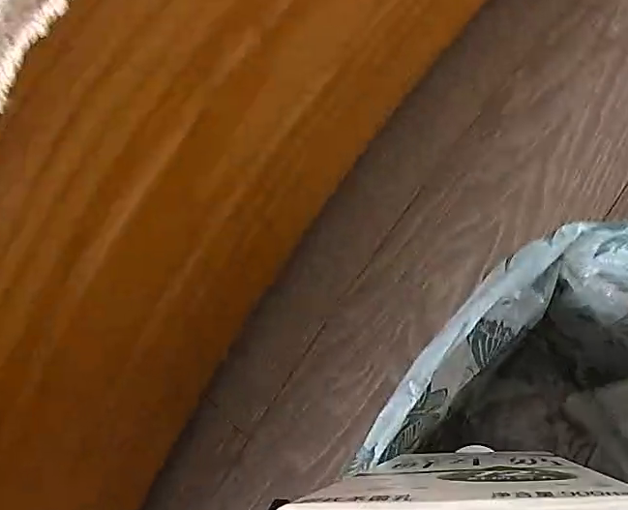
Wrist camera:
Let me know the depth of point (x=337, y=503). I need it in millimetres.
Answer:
The camera sees point (x=337, y=503) at a depth of 95 mm.
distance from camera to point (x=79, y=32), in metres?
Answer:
The distance between the lens and point (x=79, y=32) is 0.192 m.
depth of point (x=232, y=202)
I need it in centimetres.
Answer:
From the lens, point (x=232, y=202) is about 35.1 cm away.
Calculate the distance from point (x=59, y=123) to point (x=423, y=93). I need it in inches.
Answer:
The Euclidean distance from point (x=59, y=123) to point (x=423, y=93) measures 15.2 in.
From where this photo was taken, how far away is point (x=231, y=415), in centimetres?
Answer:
Measured from the camera, point (x=231, y=415) is 50.3 cm away.
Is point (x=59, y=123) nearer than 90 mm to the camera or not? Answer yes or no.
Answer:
no
